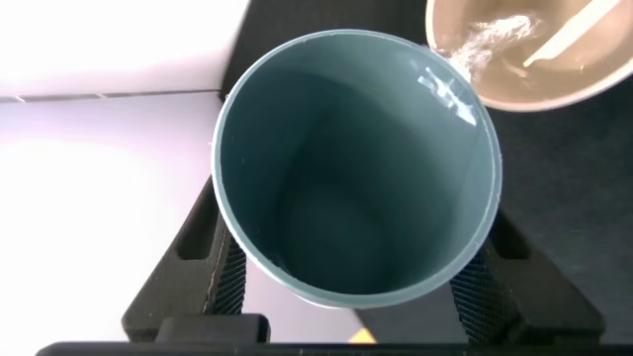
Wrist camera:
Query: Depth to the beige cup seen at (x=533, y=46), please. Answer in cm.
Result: 18.4
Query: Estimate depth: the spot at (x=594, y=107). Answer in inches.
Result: 7.2
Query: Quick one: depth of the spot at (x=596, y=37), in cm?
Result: 16.8
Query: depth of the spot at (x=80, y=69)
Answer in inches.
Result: 14.1
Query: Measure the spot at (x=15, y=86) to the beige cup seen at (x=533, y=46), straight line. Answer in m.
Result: 0.468
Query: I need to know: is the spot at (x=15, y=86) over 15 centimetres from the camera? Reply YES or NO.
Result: YES
